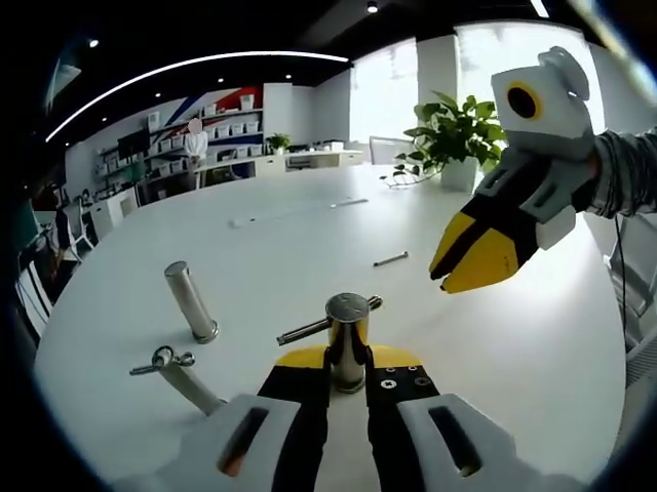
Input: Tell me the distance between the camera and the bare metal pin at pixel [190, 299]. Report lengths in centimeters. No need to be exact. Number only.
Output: 12
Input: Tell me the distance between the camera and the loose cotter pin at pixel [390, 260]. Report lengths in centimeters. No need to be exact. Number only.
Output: 25
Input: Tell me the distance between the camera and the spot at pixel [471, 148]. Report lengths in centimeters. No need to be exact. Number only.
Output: 53
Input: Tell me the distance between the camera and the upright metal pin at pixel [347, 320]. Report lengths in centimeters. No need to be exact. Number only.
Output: 9
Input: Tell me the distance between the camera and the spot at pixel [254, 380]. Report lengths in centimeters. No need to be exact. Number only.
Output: 12
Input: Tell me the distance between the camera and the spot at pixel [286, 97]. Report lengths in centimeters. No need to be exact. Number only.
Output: 422
